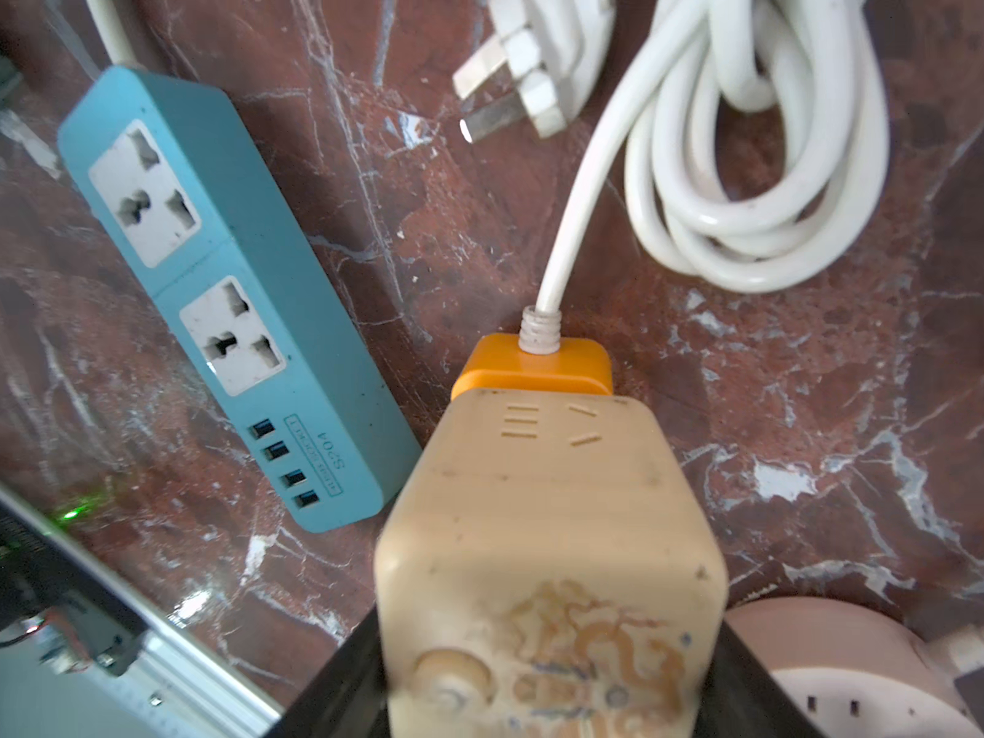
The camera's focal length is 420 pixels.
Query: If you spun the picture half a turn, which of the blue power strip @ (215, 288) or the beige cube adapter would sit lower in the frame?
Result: The blue power strip
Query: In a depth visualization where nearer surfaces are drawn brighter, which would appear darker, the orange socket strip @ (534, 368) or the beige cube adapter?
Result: The orange socket strip
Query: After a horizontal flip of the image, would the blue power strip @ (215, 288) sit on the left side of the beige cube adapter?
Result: No
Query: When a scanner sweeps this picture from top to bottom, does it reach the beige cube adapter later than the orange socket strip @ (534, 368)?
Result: Yes
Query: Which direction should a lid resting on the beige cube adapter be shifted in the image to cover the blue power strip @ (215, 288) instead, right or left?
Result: Left
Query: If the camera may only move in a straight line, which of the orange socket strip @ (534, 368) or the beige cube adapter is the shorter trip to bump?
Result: The beige cube adapter
